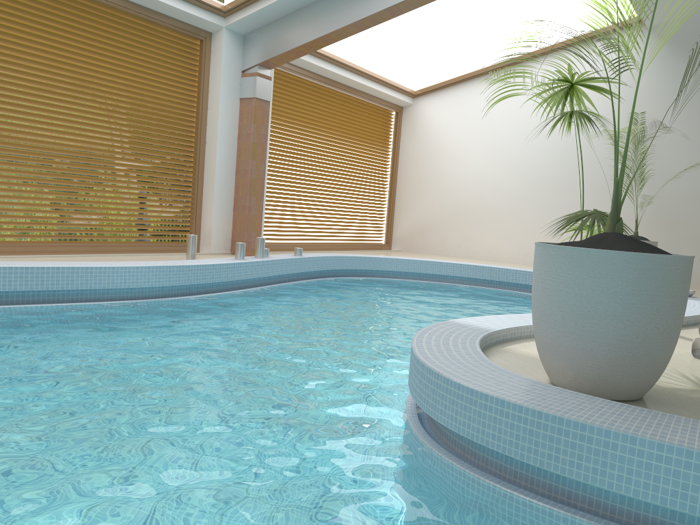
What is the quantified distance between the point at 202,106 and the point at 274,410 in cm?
625

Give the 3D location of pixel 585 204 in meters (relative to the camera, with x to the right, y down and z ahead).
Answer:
(4.15, -1.02, 10.69)

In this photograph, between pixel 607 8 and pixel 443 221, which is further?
pixel 443 221

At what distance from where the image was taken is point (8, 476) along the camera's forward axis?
2041mm

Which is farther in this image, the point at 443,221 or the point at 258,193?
the point at 443,221

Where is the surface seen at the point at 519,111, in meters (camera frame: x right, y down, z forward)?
(3.17, -2.82, 11.30)

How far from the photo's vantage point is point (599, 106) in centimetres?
1052

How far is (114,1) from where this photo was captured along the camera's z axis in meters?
7.00

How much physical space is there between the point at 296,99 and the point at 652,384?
28.2 ft

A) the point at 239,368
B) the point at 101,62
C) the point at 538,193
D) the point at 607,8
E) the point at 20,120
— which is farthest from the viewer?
the point at 538,193

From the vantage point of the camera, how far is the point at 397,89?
11.9 m

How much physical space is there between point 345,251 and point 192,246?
4367 millimetres

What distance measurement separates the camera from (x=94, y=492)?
1979 millimetres

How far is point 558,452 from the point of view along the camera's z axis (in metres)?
2.09

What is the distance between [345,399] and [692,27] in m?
9.66

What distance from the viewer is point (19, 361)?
11.1ft

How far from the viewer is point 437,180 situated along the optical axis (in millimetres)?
12278

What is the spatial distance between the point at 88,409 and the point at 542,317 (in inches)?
81.6

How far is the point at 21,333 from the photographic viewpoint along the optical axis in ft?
13.3

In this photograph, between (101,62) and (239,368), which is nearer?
(239,368)

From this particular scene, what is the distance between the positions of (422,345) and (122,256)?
203 inches

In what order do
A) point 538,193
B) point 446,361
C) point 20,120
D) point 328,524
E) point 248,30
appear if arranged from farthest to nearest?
point 538,193 > point 248,30 > point 20,120 > point 446,361 > point 328,524

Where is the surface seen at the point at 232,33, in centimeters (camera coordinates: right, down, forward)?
(-159, -312, 825)
